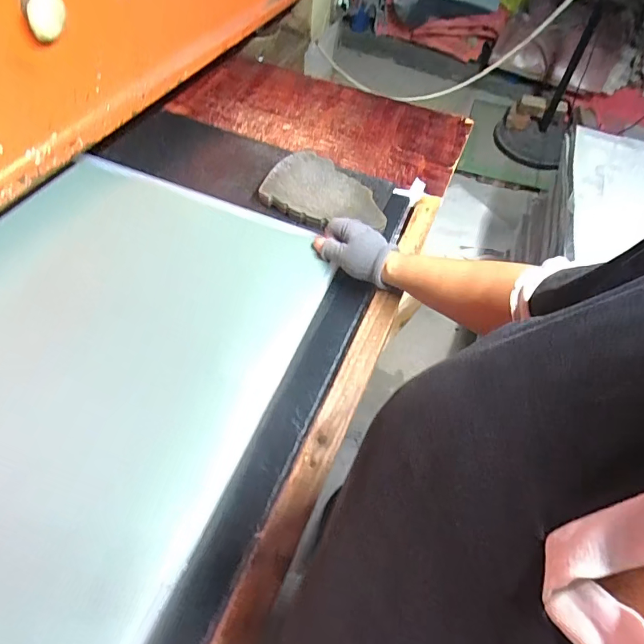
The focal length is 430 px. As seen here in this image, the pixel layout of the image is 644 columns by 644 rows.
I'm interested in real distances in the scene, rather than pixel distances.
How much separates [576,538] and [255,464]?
1.112ft

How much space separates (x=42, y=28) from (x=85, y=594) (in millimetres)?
594

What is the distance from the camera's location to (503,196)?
196.8 cm

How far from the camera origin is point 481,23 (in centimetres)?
227.5

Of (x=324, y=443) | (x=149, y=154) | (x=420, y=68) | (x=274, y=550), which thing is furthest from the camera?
(x=420, y=68)

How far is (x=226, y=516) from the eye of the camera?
0.416 metres

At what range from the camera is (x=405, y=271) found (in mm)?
500

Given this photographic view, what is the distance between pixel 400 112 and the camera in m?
0.806

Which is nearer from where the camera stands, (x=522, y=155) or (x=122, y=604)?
(x=122, y=604)

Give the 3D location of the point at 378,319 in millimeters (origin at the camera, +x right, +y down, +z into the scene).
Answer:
(68, -3, 527)

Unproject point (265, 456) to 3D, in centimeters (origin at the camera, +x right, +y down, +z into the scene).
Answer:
(-5.8, 13.9, 44.5)

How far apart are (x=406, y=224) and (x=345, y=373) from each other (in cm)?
28.1

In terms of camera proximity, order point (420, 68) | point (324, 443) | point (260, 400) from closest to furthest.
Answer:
point (324, 443), point (260, 400), point (420, 68)

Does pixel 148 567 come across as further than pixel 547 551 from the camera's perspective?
Yes

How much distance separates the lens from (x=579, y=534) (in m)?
0.149

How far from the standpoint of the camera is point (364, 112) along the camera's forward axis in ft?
2.655

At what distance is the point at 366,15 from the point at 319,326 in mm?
2285

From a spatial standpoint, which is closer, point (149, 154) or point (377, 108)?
point (149, 154)

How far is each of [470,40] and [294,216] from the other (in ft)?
7.624

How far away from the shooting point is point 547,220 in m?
1.418

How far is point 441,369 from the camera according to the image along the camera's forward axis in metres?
0.276

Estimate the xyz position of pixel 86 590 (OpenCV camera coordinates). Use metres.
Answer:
(-0.232, 0.264, 0.426)
